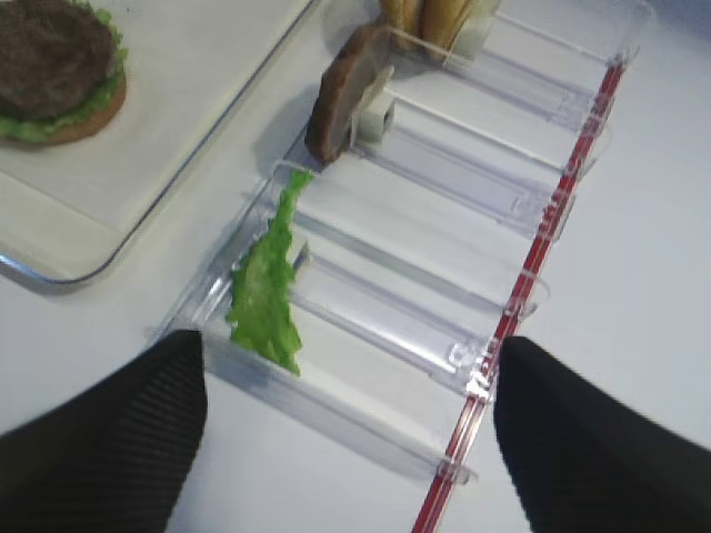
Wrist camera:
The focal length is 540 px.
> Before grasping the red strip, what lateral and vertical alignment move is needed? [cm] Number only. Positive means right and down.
[6.5, 13.7]
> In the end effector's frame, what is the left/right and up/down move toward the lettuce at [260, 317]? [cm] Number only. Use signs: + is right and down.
[-4.9, 6.7]
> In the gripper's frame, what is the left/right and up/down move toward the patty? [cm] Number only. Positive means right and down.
[-18.7, -5.8]
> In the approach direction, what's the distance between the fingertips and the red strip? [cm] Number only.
14.9
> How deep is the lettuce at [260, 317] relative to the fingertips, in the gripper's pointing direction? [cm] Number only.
14.3
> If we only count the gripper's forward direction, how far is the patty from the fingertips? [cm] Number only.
26.2
